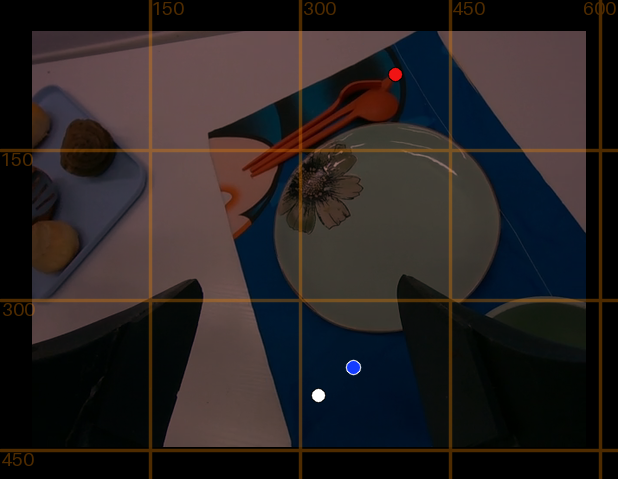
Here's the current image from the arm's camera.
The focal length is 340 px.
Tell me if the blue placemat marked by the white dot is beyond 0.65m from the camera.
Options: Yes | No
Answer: No
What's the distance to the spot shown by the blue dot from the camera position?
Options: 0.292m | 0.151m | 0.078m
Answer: 0.292m
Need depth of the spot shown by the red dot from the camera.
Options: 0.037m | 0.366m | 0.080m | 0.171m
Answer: 0.366m
